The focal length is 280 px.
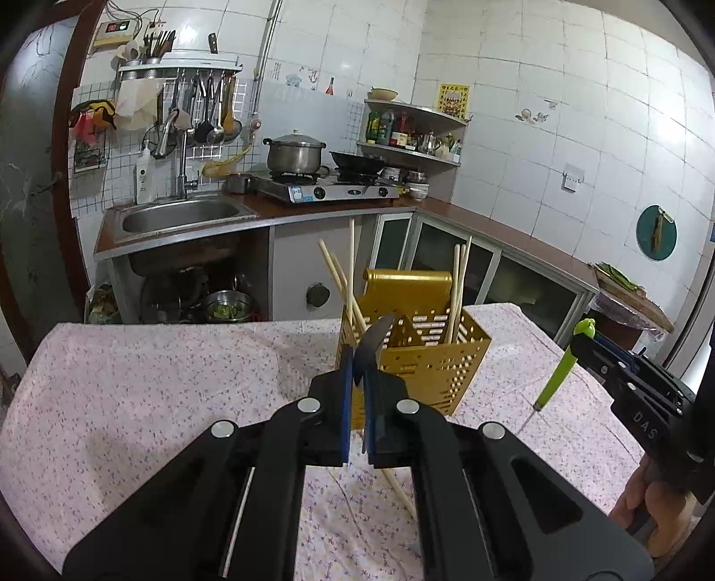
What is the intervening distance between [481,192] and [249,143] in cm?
153.4

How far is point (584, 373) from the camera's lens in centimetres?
40.1

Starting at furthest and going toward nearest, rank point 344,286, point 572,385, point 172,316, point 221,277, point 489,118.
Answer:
point 489,118
point 221,277
point 172,316
point 572,385
point 344,286

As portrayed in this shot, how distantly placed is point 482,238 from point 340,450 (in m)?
1.416

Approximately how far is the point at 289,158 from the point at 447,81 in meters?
1.527

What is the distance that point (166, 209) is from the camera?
2.813ft

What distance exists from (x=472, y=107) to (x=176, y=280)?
7.059ft

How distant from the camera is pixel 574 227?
1.333 m

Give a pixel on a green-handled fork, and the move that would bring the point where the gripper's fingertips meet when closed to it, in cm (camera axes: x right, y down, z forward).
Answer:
[561,367], offset (16.3, 3.1, 3.8)

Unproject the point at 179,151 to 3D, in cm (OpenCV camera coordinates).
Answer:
(-81.3, -60.9, 96.3)

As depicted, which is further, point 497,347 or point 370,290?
point 497,347

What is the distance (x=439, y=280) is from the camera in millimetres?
311

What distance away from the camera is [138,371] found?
277 millimetres

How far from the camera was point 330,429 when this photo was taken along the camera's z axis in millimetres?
69

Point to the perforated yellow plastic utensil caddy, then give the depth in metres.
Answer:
(418, 362), 0.255 metres

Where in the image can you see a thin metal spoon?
(374, 336)

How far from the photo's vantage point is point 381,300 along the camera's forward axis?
0.300 meters

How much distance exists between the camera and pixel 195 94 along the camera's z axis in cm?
82.4

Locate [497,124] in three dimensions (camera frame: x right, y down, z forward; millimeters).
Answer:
(972, -1113, 1494)

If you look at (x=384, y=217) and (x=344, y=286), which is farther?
(x=384, y=217)
